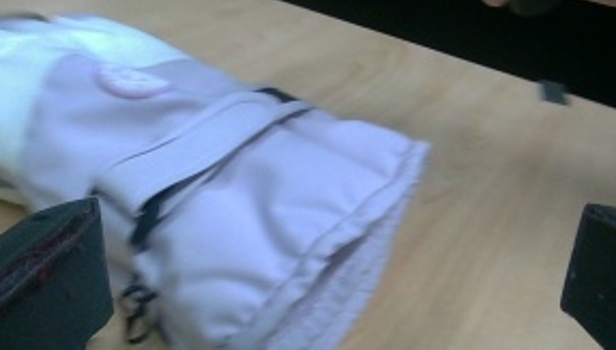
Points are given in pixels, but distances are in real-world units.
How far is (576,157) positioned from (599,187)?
0.04 metres

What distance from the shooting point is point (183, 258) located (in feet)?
0.47

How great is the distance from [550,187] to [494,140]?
56 millimetres

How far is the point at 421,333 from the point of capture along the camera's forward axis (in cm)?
19.3

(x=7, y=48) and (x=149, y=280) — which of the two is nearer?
(x=149, y=280)

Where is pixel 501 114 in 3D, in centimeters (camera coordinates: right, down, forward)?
(14.9, -4.6, 36.9)

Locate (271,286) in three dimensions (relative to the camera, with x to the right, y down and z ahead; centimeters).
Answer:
(-1.1, 3.4, 13.9)

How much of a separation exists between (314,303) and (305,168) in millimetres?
50

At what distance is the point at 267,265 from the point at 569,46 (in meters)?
0.43

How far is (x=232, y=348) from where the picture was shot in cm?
13.5

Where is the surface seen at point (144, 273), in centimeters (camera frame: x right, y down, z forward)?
(-5.3, 3.2, 14.6)

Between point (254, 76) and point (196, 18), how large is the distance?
14.1cm

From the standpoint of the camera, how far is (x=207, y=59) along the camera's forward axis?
15.40 inches

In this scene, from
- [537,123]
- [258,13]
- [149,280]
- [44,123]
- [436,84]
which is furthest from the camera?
[258,13]

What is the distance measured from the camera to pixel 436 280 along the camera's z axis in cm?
22.0

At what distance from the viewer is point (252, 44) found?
0.43 m

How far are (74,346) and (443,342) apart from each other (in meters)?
0.16

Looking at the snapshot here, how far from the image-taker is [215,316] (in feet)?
0.45

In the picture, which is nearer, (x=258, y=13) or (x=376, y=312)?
(x=376, y=312)

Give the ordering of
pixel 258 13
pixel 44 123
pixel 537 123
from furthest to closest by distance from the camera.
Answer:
pixel 258 13
pixel 537 123
pixel 44 123

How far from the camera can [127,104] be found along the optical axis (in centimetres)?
17.1

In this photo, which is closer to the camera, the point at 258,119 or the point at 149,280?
the point at 149,280

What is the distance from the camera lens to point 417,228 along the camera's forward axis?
9.76 inches
